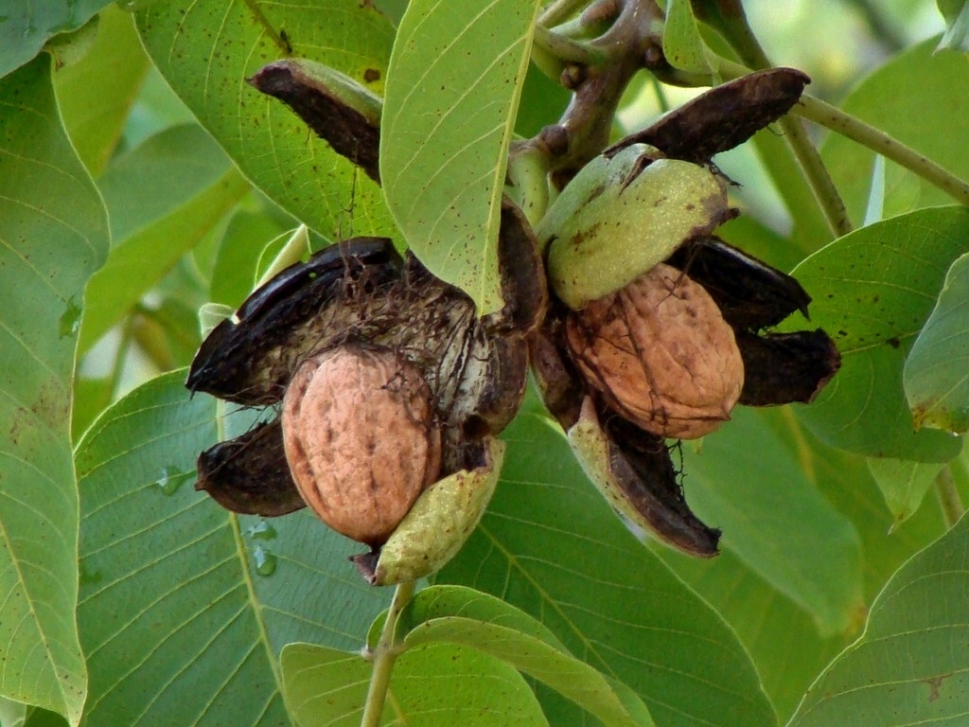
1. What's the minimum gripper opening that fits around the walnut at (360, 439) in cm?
around 2.9 cm
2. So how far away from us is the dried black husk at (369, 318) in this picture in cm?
around 39.9 cm
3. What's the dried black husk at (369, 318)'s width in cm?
around 5.1 cm
